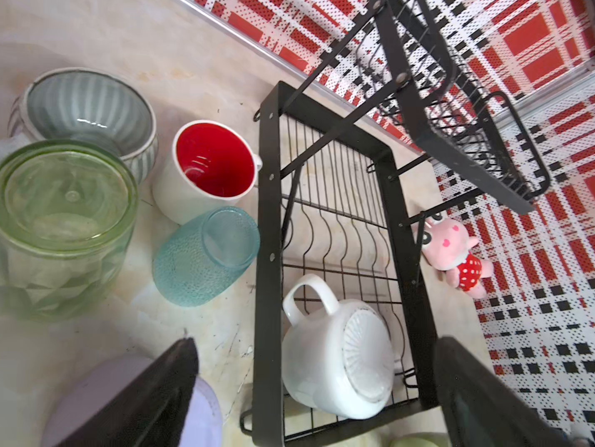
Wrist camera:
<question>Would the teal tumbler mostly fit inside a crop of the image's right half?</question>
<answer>no</answer>
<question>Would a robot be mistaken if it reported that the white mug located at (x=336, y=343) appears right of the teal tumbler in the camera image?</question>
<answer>no</answer>
